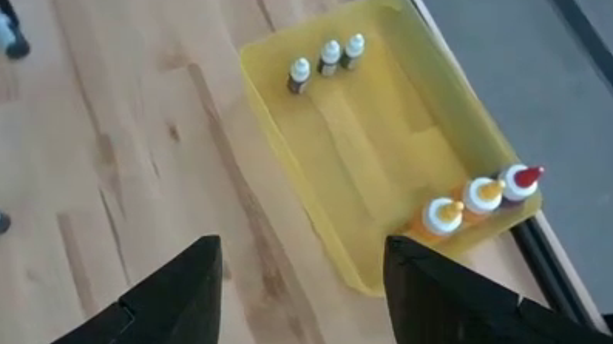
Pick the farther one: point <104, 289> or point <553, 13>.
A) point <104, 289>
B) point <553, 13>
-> B)
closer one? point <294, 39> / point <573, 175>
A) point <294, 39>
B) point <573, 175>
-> A)
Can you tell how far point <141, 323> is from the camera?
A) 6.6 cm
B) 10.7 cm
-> A)
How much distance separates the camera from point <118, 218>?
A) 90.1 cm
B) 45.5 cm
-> B)
